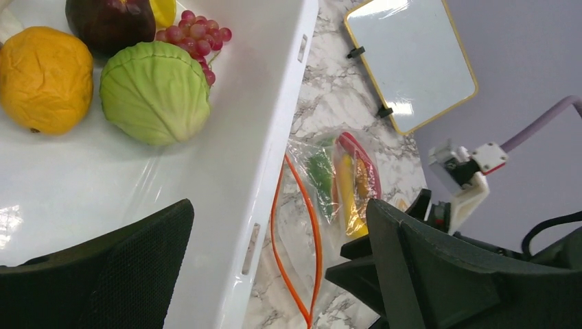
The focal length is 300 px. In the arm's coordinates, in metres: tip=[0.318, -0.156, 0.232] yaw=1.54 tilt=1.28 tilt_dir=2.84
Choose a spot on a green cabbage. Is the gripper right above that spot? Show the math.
Green cabbage: pixel (154, 92)
Where the gripper would land: (142, 234)
Error right in the picture ≈ -0.031 m (measured in the arm's xy plane; from this camera angle, the point appears right of the landing spot)
Error up in the picture ≈ 0.109 m
Picture right, in the arm's axes = (cos(yaw), sin(yaw)) = (cos(1.54), sin(1.54)) = (0.031, 1.000)
Picture up, in the arm's axes = (-sin(yaw), cos(yaw)) = (-1.000, 0.031)
Move = error right × picture right + error up × picture up = -0.031 × (0.031, 1.000) + 0.109 × (-1.000, 0.031) = (-0.110, -0.028) m
Target = tip + move = (0.318, -0.156) + (-0.110, -0.028) = (0.208, -0.184) m
Length of the move = √((-0.110)² + (-0.028)²) = 0.114 m
Lined up (within 0.02 m)? 0.114 ≥ 0.02, so no
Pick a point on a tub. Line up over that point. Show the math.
Tub: pixel (268, 137)
Where the gripper would land: (142, 234)
Error right in the picture ≈ 0.048 m
Error up in the picture ≈ 0.074 m
Picture right, in the arm's axes = (cos(yaw), sin(yaw)) = (cos(1.54), sin(1.54)) = (0.031, 1.000)
Picture up, in the arm's axes = (-sin(yaw), cos(yaw)) = (-1.000, 0.031)
Move = error right × picture right + error up × picture up = 0.048 × (0.031, 1.000) + 0.074 × (-1.000, 0.031) = (-0.073, 0.050) m
Target = tip + move = (0.318, -0.156) + (-0.073, 0.050) = (0.245, -0.106) m
Length of the move = √((-0.073)² + 0.050²) = 0.088 m
Already lined up (within 0.02 m)? 0.088 ≥ 0.02, so no
